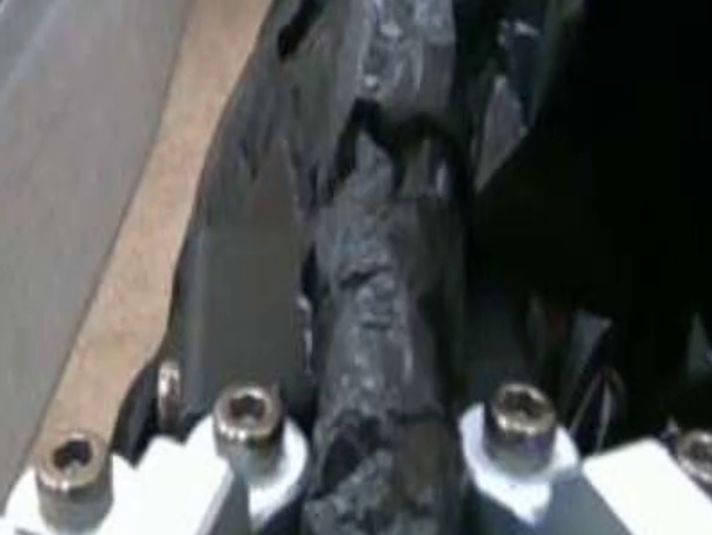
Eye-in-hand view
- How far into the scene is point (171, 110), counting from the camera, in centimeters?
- It's roughly 83.8 centimeters from the lens.
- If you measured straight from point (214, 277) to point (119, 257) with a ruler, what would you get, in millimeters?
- The distance is about 643 millimeters.
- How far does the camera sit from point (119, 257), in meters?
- I'd say 0.727 meters.
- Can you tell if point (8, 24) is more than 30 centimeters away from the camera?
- Yep
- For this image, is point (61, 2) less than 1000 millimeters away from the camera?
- Yep
